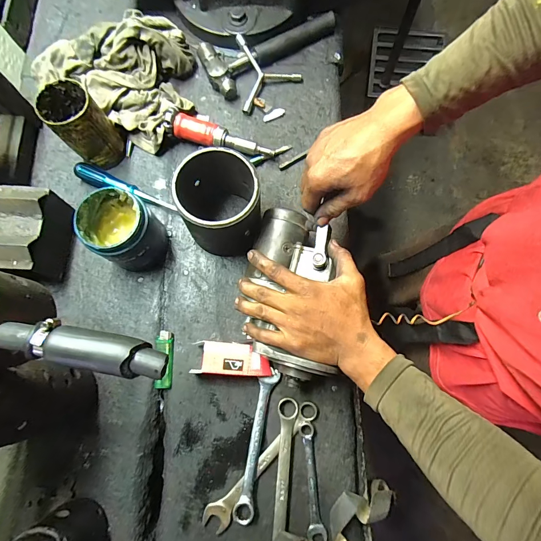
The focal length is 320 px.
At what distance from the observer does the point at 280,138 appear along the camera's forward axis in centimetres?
55.5

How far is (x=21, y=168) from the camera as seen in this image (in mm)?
515

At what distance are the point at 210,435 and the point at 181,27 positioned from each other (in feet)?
2.33

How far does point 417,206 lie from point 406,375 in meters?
1.29

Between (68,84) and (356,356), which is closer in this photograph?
(356,356)

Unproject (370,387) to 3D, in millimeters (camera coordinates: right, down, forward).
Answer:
(105, 124, 342)

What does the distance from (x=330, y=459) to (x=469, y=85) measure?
18.01 inches

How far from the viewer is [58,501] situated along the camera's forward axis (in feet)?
1.38

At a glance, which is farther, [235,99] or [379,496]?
[235,99]

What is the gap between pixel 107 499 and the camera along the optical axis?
428mm

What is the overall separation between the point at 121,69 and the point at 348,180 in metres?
0.45

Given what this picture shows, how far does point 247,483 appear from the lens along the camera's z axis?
425mm

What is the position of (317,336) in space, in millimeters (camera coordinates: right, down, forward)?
(52, 74, 360)

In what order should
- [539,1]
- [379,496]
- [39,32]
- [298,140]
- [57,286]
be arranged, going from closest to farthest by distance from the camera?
1. [539,1]
2. [379,496]
3. [57,286]
4. [298,140]
5. [39,32]

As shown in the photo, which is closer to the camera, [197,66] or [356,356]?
[356,356]

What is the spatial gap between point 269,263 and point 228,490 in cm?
30.8

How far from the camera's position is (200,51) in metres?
0.56

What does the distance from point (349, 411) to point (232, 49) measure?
63.9 cm

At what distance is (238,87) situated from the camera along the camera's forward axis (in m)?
0.58

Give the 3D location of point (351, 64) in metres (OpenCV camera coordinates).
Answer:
(0.377, -0.960, 1.509)

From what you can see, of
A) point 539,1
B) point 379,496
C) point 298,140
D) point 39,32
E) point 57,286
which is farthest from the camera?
point 39,32

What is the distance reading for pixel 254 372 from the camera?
43.4 centimetres

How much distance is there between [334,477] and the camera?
0.43 meters
